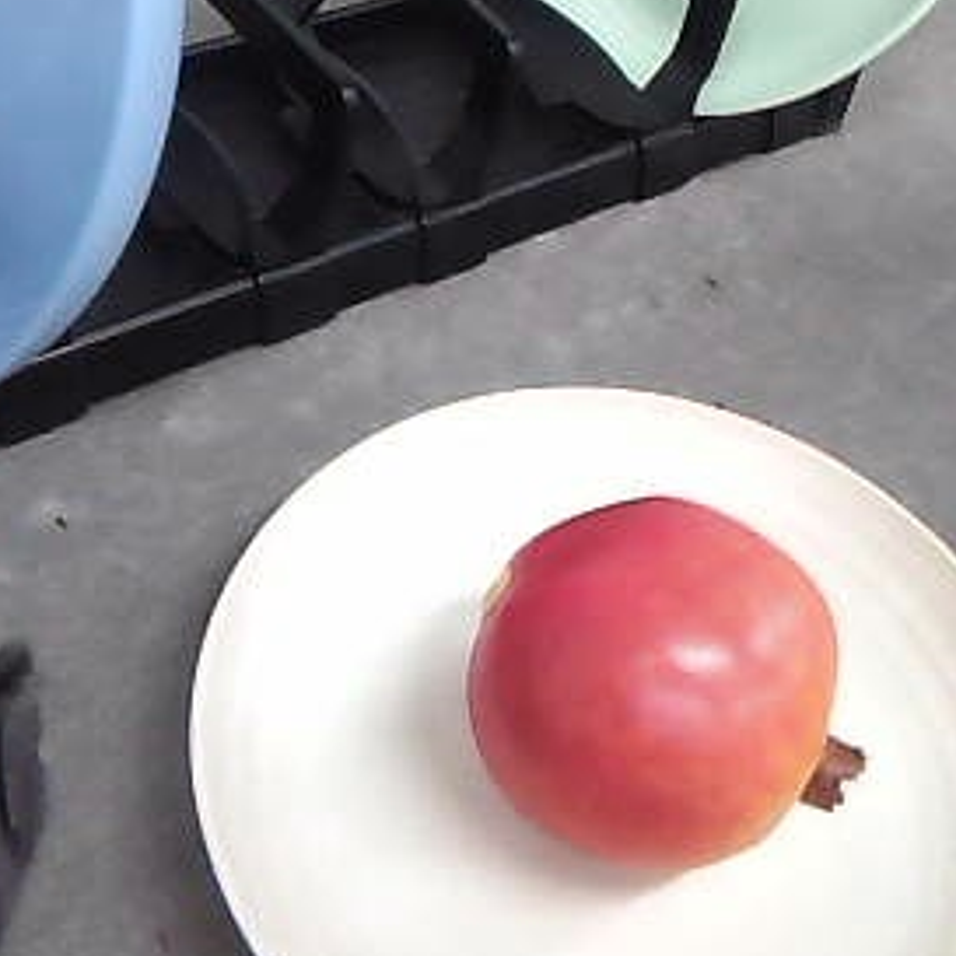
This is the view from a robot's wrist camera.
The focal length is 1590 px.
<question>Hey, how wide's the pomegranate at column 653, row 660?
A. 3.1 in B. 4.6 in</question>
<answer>A</answer>
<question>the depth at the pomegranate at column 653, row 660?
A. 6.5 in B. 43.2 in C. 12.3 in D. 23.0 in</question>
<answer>C</answer>
